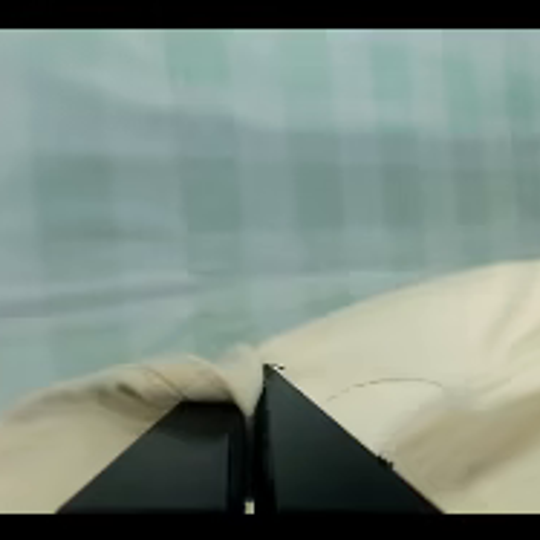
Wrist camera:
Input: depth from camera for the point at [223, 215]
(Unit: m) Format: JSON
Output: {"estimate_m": 0.379}
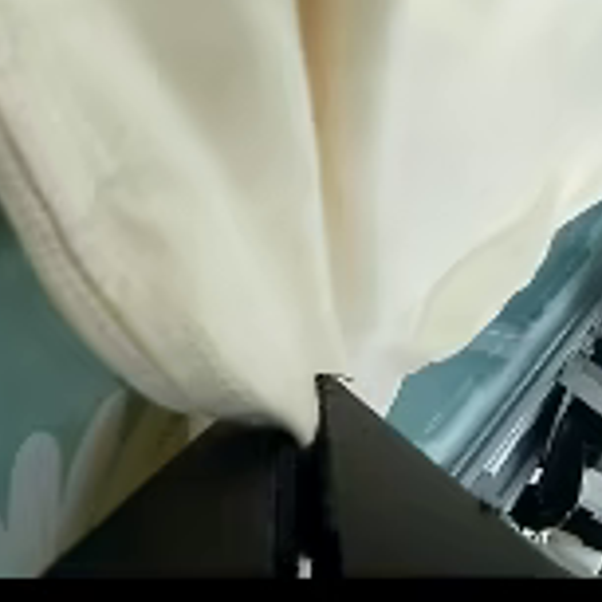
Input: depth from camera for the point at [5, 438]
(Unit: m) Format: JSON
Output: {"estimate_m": 0.178}
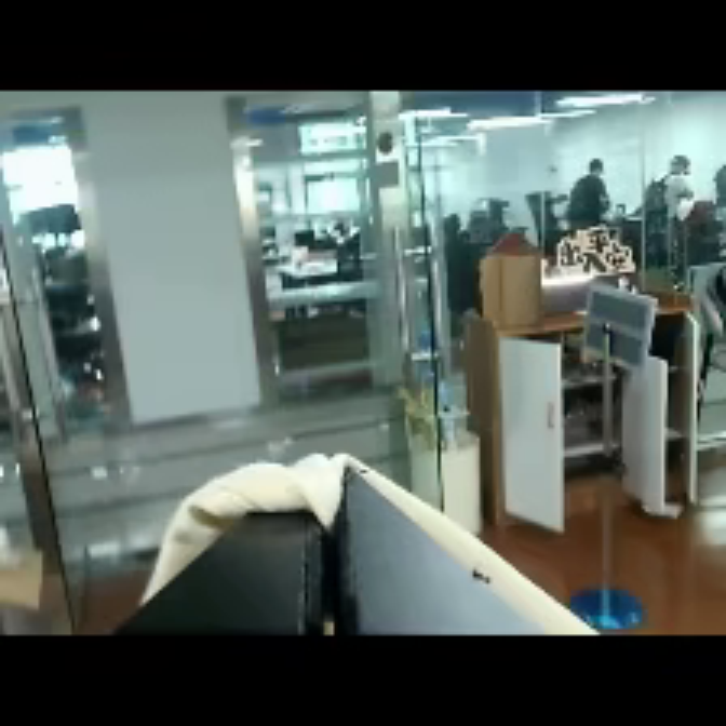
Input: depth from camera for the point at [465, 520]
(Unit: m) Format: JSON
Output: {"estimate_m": 2.513}
